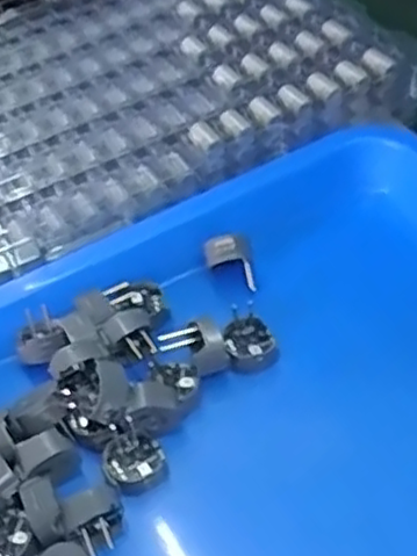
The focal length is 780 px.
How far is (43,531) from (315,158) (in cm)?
24.9

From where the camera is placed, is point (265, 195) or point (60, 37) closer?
point (265, 195)

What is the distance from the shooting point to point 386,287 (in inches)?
16.96

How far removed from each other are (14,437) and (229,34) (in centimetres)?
30.7

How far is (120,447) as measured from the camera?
0.354m

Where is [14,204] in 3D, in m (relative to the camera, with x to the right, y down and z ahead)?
(-0.110, -0.041, 0.438)

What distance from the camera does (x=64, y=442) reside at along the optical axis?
34.9cm

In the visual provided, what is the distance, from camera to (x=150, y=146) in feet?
1.514

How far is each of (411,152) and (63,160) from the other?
0.195 m

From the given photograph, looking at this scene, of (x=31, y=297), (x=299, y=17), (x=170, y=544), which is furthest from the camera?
(x=299, y=17)

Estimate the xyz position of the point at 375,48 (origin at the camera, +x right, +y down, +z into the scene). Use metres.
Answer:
(0.101, -0.140, 0.495)

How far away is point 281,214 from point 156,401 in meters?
0.136

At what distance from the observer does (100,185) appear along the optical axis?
442 mm

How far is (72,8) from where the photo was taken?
580 millimetres

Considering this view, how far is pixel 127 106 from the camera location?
19.45 inches

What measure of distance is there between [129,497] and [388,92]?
293 mm

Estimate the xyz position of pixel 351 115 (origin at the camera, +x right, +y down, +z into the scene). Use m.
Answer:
(0.085, -0.097, 0.482)

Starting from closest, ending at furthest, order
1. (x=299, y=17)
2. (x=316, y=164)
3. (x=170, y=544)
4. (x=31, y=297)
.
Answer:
(x=170, y=544) → (x=31, y=297) → (x=316, y=164) → (x=299, y=17)

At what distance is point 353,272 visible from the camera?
0.433 m

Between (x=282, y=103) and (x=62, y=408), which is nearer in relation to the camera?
(x=62, y=408)

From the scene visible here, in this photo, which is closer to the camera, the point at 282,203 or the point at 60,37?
the point at 282,203

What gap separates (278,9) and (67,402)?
0.318 meters

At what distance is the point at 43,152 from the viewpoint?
467 millimetres
